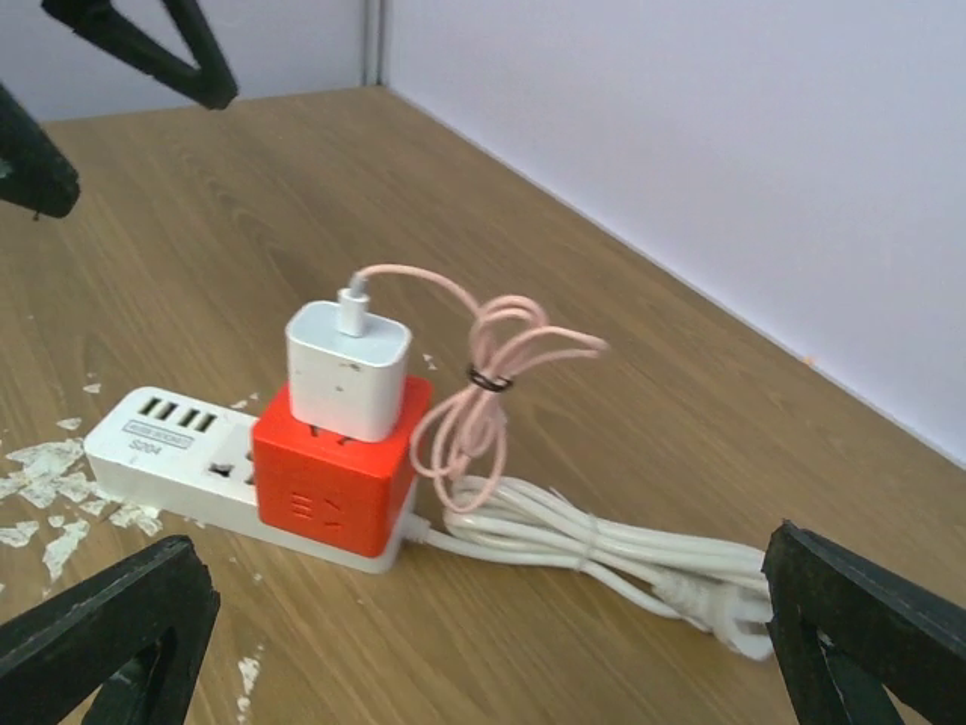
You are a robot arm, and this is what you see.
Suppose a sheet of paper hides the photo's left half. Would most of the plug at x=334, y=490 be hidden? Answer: yes
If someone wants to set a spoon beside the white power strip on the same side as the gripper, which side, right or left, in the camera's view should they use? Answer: right
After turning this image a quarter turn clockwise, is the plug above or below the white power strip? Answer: below
